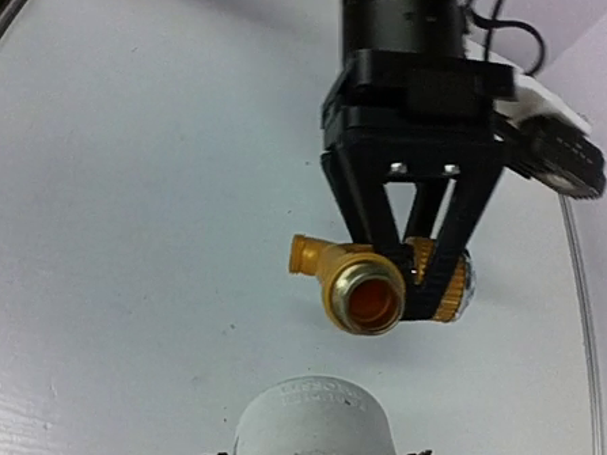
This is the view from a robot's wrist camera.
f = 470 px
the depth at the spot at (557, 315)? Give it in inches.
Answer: 19.0 inches.
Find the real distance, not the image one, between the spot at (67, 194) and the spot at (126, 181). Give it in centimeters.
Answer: About 5.1 centimeters, straight-line.
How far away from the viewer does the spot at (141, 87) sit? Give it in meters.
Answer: Approximately 0.412 meters.
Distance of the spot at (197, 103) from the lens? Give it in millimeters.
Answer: Somewhere near 426 millimeters.
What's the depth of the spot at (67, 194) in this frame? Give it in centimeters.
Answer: Estimated at 34.2 centimeters.
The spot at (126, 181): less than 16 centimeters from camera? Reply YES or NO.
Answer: NO
